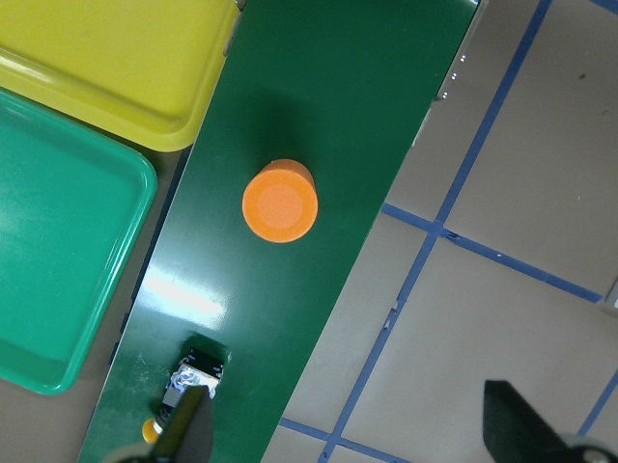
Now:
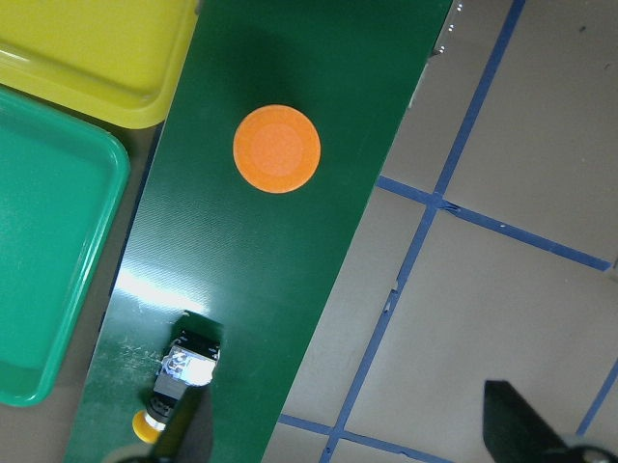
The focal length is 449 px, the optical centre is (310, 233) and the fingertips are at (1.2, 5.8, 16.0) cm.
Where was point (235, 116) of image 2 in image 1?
[248, 165]
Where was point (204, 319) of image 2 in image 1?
[210, 341]
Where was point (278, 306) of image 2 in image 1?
[278, 333]
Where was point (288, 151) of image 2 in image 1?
[289, 208]
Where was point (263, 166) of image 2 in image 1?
[267, 219]
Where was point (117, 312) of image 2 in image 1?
[134, 329]
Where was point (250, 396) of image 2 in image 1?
[249, 412]
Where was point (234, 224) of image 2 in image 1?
[241, 261]
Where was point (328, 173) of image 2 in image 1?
[329, 217]
